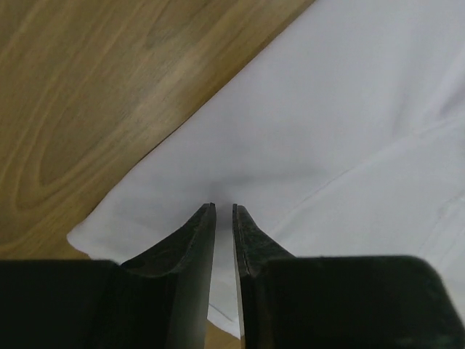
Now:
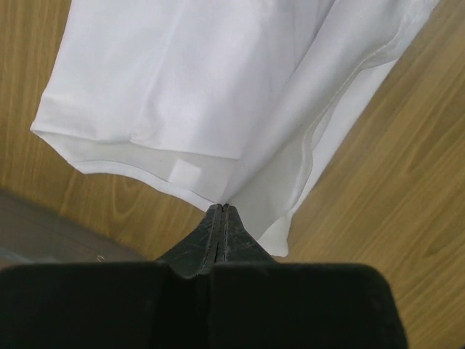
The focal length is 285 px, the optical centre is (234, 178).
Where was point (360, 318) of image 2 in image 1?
on the gripper
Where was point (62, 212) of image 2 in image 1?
out of view
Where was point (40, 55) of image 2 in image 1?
out of view
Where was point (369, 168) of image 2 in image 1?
hidden
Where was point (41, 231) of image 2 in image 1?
out of view
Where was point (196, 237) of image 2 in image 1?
on the gripper
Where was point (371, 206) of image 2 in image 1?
hidden
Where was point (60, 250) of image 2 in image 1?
out of view
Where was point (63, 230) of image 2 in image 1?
out of view
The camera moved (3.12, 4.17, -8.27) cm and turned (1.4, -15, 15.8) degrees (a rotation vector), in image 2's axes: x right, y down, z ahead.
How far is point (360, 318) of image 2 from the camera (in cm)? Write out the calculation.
Match in image 1: it moves with the camera, so can't triangulate
Depth by eye ≈ 3.1 cm
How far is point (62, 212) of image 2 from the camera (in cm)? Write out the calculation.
Match in image 1: out of view, so can't triangulate
Depth by eye ≈ 29.0 cm
